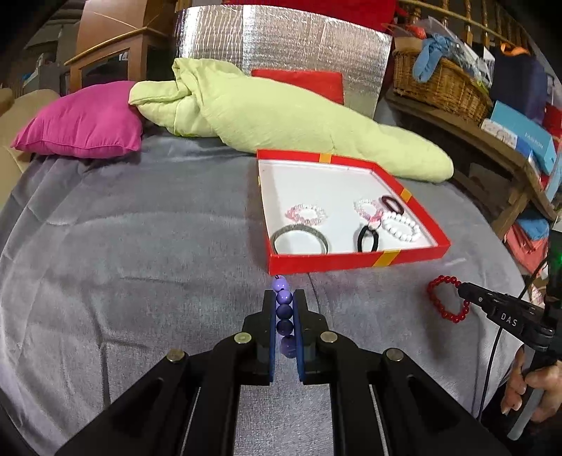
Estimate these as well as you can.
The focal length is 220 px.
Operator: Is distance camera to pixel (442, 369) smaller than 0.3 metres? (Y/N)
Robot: Y
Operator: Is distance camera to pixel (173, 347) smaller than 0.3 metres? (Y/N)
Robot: Y
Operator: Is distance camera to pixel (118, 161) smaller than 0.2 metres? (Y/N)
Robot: N
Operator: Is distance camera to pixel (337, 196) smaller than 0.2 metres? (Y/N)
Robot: N
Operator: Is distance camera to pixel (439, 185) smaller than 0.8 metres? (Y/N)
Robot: Y
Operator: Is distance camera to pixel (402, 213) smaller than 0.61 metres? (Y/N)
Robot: Y
